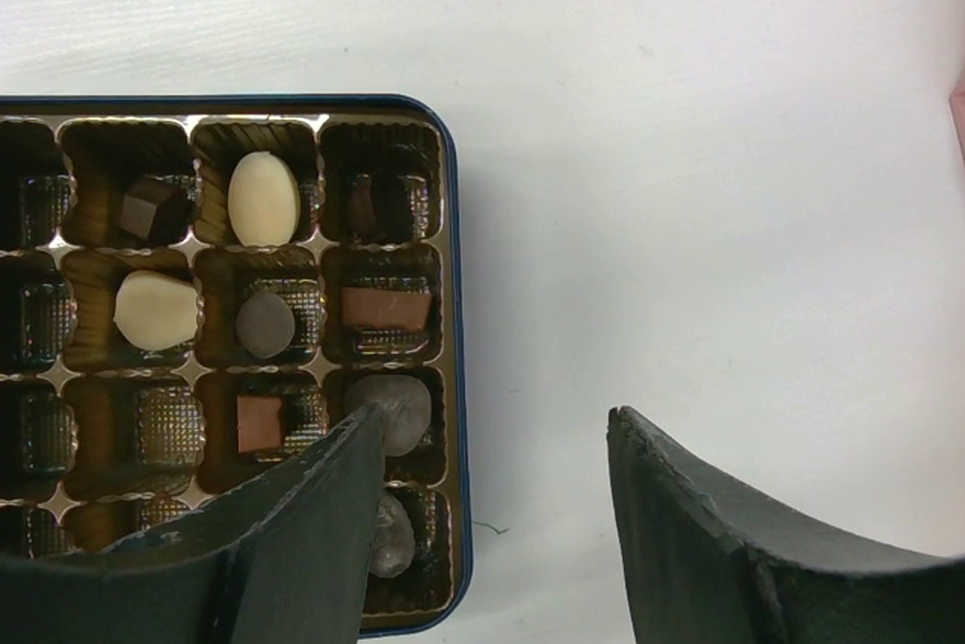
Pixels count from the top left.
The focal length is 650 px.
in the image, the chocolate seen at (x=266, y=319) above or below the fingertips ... Above
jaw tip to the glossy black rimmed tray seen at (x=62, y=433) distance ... 19 cm
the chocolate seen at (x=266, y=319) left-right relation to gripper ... Left
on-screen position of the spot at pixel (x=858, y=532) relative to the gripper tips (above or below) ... Below
